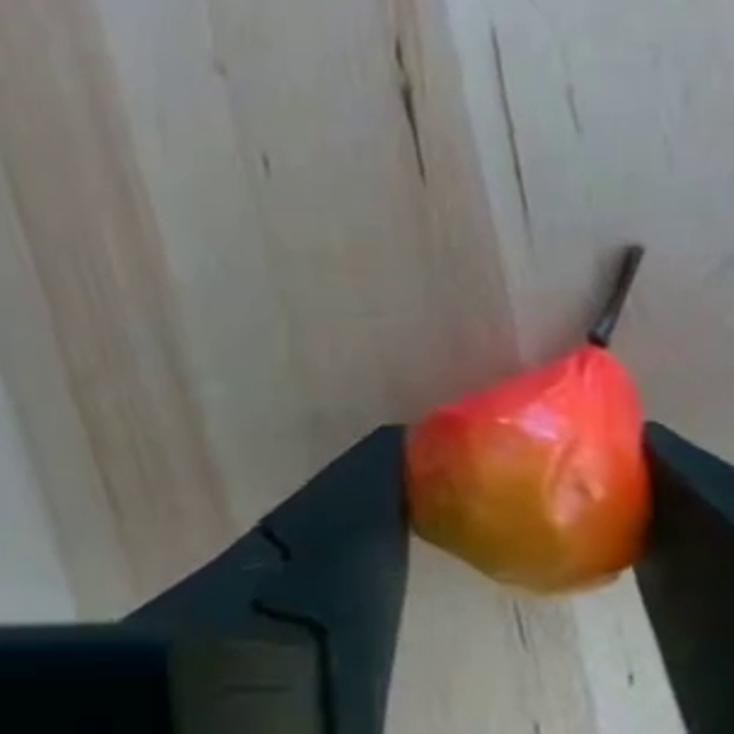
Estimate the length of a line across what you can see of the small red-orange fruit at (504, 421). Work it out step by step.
True span ≈ 2.8 cm
Endpoints: (415, 424), (643, 417)
Apparent span = √((643 − 415)² + (424 − 417)²) = 228 px
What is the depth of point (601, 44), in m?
0.099
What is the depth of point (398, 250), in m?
0.102
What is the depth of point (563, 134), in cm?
10.0
